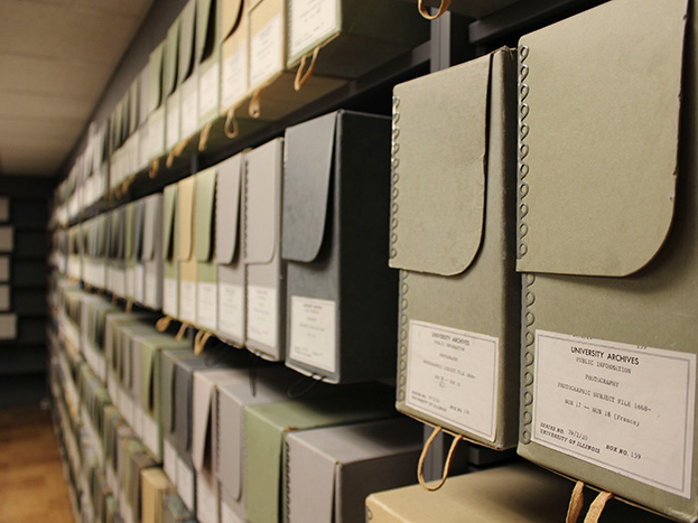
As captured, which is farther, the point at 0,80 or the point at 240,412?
the point at 0,80

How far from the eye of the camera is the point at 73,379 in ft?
12.4

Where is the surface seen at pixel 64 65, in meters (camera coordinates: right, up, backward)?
(-1.44, 0.99, -2.96)

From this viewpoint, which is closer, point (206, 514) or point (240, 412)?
point (240, 412)

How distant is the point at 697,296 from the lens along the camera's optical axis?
13.7 inches

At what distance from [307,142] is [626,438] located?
1.89ft

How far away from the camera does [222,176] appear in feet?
3.84

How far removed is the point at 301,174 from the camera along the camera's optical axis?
83 cm

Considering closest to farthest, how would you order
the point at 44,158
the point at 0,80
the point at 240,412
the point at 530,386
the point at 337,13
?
the point at 530,386 → the point at 337,13 → the point at 240,412 → the point at 0,80 → the point at 44,158

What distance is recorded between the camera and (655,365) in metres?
0.37

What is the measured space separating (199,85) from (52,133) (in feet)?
12.2

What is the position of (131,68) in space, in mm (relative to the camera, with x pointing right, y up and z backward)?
(-981, 871, -2626)

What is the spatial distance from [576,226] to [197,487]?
1184 millimetres

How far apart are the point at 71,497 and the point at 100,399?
1973 mm

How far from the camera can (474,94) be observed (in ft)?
1.69

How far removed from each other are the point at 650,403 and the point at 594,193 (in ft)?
0.48

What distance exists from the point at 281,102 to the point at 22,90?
2909 millimetres

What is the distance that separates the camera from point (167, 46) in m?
1.61

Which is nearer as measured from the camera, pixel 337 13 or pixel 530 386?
pixel 530 386

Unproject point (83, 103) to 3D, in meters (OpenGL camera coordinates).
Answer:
(-1.66, 0.99, -3.65)

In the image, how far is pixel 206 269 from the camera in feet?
4.19

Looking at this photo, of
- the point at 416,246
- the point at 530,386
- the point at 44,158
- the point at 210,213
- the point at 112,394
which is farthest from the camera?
the point at 44,158

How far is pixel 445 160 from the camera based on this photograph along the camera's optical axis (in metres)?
0.55
